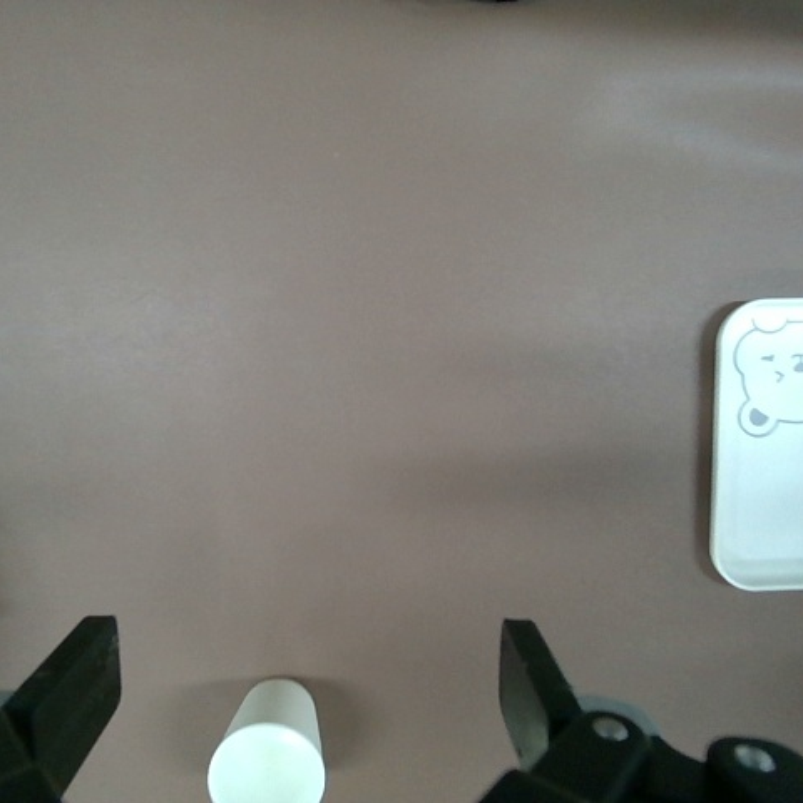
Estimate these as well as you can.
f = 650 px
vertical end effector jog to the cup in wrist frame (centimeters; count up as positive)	-18.7
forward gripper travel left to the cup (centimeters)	24.1
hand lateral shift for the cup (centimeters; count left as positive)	4.3
